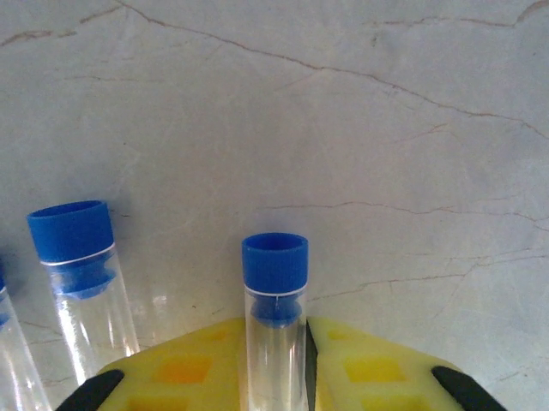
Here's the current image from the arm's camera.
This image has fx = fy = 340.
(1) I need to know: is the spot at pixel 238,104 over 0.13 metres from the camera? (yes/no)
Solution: no
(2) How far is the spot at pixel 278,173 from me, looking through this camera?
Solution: 0.083 metres
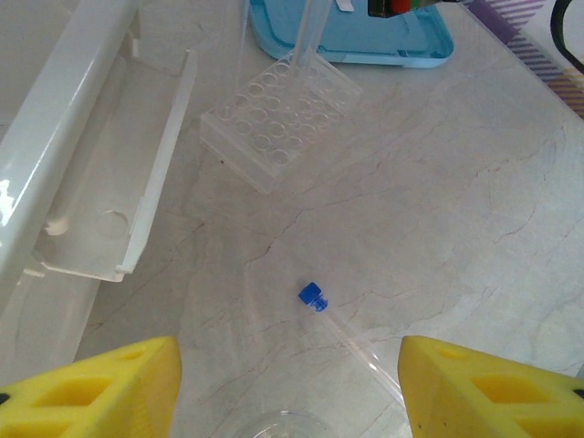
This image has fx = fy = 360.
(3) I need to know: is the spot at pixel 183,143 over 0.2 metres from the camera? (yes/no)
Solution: yes
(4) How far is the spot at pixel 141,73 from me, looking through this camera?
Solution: 0.144 metres
